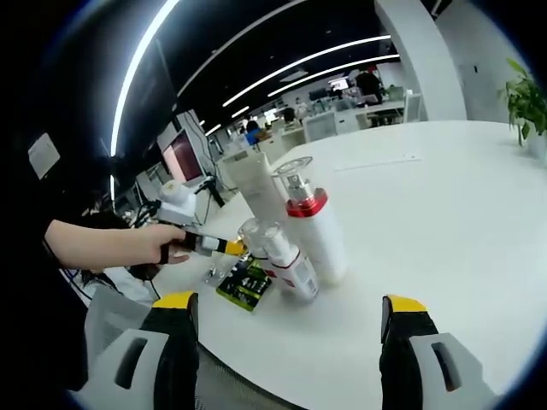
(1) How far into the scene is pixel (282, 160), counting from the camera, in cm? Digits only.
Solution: 100.8
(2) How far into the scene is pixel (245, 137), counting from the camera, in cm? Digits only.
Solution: 297.0
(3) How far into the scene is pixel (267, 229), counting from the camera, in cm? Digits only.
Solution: 18.6
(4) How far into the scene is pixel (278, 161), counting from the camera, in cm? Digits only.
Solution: 101.3
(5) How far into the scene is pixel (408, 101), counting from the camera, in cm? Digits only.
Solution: 115.8
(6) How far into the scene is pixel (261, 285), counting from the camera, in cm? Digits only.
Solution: 27.6
